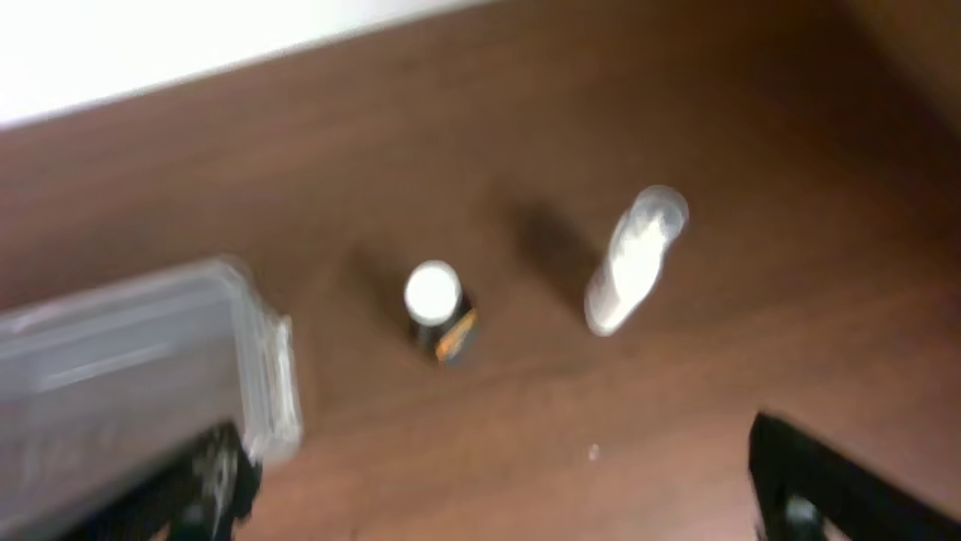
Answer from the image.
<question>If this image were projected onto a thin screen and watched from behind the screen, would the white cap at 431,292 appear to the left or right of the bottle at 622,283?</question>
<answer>right</answer>
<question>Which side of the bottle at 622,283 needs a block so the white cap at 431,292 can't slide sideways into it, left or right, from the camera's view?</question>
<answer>left</answer>
